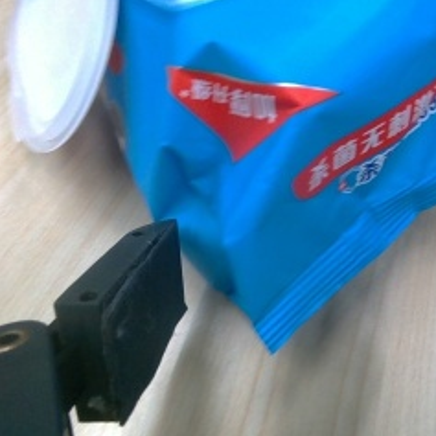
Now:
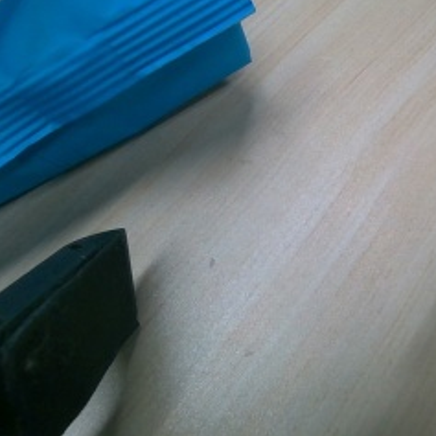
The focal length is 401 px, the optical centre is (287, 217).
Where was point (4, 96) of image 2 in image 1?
moved
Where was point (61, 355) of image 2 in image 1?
on the gripper
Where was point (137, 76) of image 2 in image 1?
moved
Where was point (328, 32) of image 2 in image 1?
out of view
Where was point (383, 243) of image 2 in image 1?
out of view
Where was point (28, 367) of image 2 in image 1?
on the gripper
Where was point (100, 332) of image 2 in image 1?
on the gripper
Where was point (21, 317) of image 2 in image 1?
on the gripper
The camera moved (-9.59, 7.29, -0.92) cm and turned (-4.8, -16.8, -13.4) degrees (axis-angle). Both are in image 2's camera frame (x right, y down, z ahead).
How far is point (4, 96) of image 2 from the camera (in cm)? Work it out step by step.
Match in image 1: it moved, so can't triangulate
Estimated depth ≈ 8.2 cm
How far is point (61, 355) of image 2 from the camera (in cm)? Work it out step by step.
Match in image 1: it moves with the camera, so can't triangulate
Estimated depth ≈ 6.2 cm
